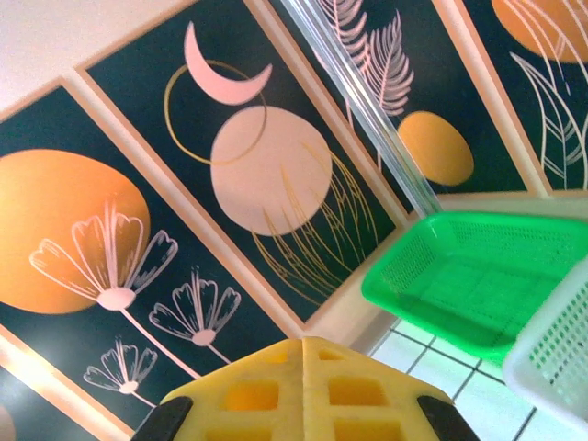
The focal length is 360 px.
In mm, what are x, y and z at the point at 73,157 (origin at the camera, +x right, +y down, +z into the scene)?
(-352, -106, 573)

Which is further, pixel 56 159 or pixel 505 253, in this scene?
pixel 505 253

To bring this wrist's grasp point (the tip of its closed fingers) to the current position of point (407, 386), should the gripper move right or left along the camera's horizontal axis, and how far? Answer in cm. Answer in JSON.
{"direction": "right", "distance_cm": 1.9}

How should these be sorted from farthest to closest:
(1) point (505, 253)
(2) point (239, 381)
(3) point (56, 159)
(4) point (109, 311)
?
(1) point (505, 253), (4) point (109, 311), (3) point (56, 159), (2) point (239, 381)

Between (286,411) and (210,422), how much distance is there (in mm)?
12

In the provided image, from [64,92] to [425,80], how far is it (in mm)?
598

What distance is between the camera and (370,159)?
0.81 meters

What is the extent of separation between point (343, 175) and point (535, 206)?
1.187 feet

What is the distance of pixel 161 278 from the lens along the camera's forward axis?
641 mm

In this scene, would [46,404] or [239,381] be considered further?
[46,404]

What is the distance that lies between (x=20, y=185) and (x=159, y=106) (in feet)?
0.81

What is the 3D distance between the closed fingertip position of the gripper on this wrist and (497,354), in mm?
462

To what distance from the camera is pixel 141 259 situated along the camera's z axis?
626 mm

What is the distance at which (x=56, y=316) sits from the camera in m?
0.58

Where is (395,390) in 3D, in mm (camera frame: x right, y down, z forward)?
(18, 30, 65)

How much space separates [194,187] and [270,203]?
5.91 inches

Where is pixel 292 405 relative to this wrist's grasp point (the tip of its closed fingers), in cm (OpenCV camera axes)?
(-0.2, -0.4, -3.2)

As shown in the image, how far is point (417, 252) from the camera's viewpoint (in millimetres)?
803

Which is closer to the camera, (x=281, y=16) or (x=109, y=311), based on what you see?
(x=109, y=311)

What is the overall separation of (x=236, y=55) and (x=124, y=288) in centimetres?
46.6

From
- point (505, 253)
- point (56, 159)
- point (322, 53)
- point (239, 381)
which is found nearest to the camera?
point (239, 381)

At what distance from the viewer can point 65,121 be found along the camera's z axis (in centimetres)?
56.6

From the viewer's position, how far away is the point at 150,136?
62.1 cm

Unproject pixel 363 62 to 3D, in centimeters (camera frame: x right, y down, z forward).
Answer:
(13.8, -32.0, 71.7)

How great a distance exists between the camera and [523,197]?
0.66 meters

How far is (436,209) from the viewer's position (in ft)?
2.79

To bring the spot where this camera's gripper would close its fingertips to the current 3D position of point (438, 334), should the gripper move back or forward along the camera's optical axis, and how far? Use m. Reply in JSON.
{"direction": "forward", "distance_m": 0.445}
